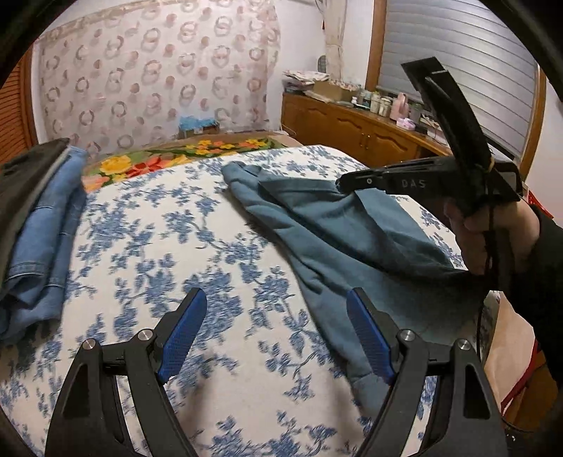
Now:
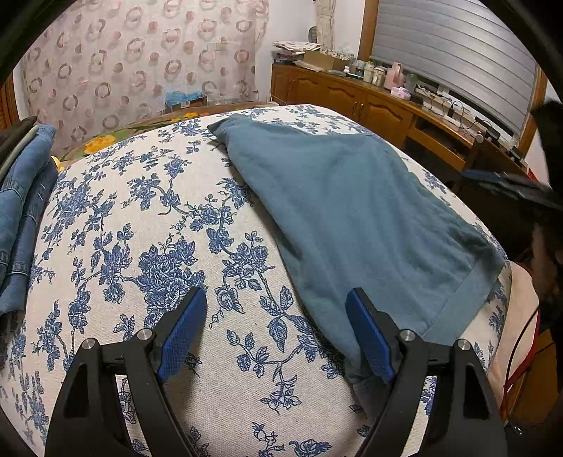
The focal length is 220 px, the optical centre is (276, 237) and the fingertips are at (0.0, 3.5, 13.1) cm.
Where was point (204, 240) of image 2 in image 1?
[237, 272]
